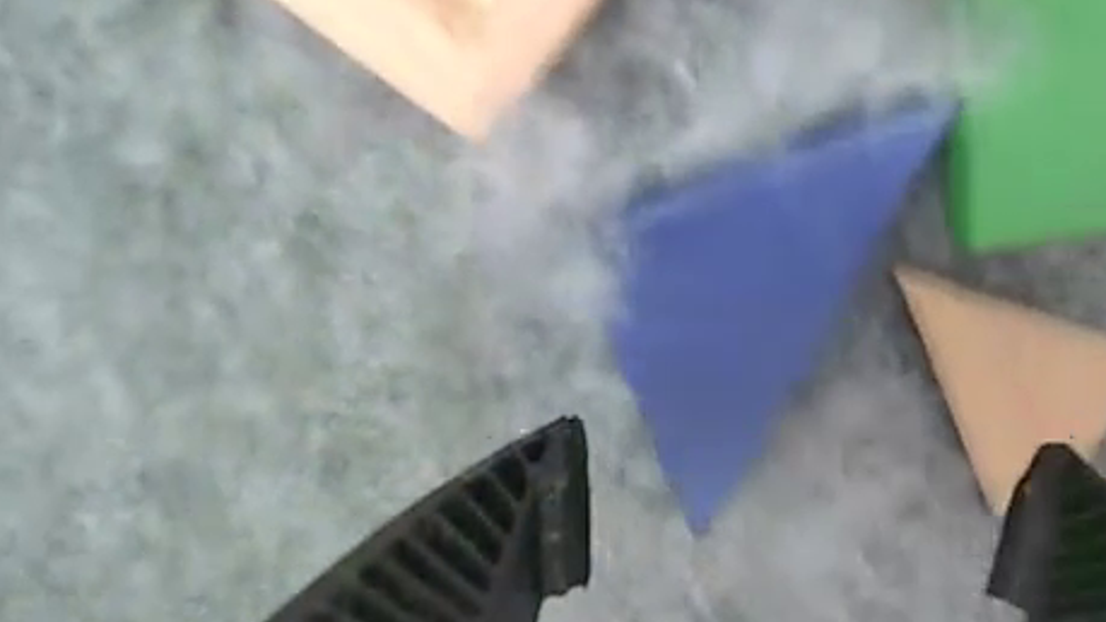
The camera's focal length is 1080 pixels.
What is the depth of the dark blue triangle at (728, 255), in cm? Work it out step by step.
Actual span: about 2.9 cm
Edge pixels: (637, 196), (835, 324)
Span in the image = sqrt((835 - 637)^2 + (324 - 196)^2) = 236 px
Depth = focal length * actual span / span in the image = 1080 * 2.9 / 236 = 13.3 cm
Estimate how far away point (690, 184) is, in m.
0.133
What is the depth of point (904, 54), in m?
0.129
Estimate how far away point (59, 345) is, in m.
0.145
